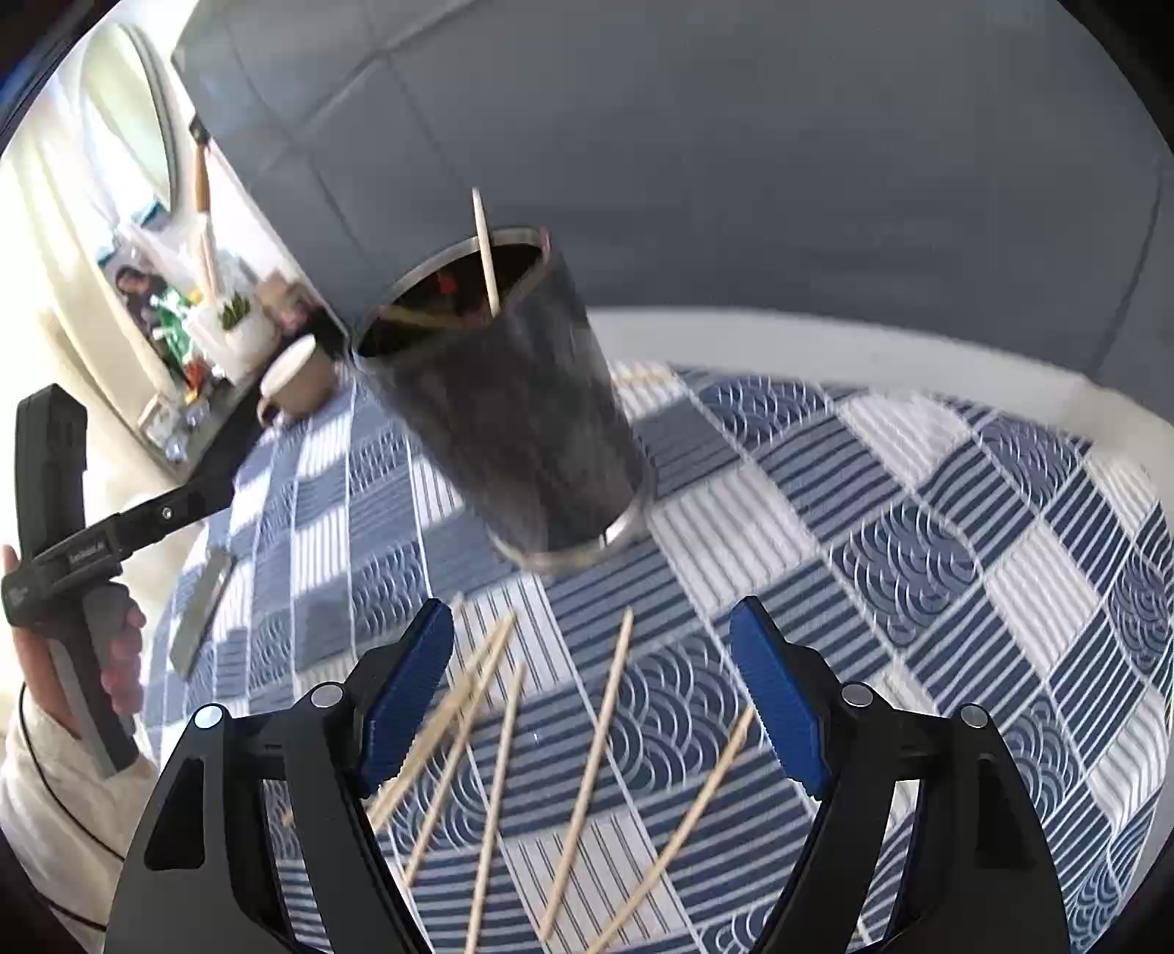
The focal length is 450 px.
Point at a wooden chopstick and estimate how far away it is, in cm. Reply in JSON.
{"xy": [625, 627], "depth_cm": 23.1}
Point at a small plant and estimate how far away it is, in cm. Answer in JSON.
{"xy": [234, 312], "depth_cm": 49.7}
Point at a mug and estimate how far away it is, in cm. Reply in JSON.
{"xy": [299, 382], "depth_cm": 46.8}
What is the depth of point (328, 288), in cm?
53.8
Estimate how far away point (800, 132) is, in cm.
18.9
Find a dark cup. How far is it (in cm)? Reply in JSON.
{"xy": [511, 405], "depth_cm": 17.3}
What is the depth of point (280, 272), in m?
0.522
